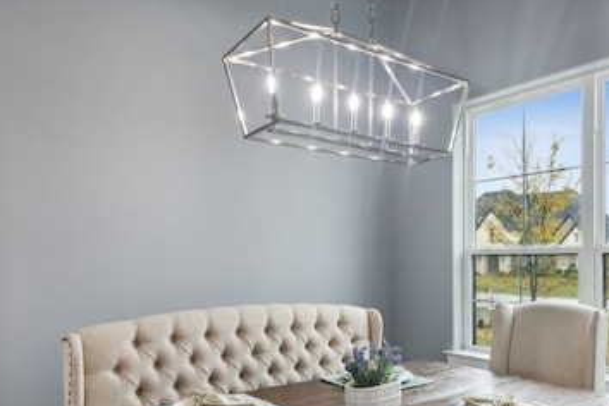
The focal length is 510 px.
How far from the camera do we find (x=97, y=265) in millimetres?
2574

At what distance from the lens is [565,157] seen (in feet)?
9.60

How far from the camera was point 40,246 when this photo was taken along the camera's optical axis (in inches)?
96.4

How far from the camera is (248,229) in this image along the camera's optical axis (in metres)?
3.10

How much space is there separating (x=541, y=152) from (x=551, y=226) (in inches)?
18.2

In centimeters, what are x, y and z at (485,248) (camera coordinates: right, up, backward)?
(121, -31, -330)

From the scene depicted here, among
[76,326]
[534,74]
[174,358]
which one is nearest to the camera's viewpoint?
[174,358]

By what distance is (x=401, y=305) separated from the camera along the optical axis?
369 centimetres

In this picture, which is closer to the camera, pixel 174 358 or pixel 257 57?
pixel 174 358

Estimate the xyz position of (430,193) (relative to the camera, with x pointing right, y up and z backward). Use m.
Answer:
(0.90, 0.05, -3.56)

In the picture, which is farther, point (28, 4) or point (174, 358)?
point (28, 4)

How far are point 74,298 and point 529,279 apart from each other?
2.56m

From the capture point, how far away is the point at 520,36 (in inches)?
123

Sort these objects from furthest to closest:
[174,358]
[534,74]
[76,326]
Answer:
[534,74] > [76,326] > [174,358]

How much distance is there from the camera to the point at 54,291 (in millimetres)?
2454

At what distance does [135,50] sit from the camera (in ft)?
9.27

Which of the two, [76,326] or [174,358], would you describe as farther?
[76,326]

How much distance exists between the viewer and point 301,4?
11.6 ft

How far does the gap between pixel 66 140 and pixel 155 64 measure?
0.64 m

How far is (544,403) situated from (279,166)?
211 cm

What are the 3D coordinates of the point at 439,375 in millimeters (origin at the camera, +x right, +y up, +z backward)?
(576, -738, -2048)

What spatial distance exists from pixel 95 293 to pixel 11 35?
1244mm

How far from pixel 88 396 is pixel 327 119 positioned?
8.09ft
